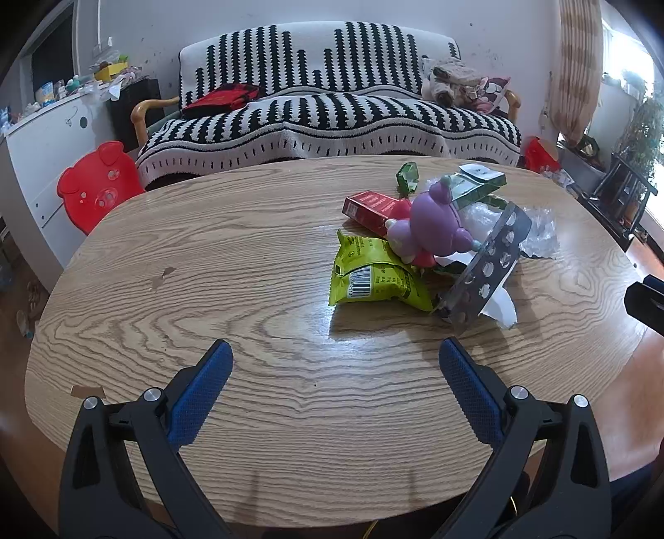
For the log: distance between the surface at (395, 240) and the surface at (523, 144)? -> Roughly 91.6 inches in a straight line.
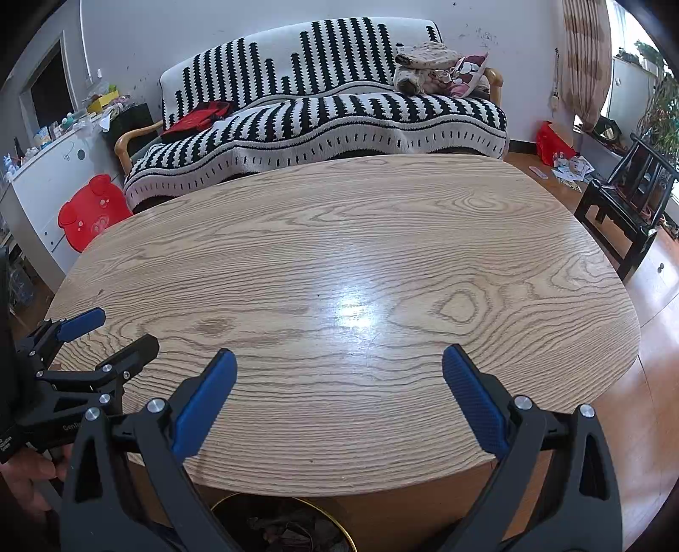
For the log: distance between the surface at (242, 293) and the surface at (250, 472)? -> Roughly 7.7 inches in a straight line.
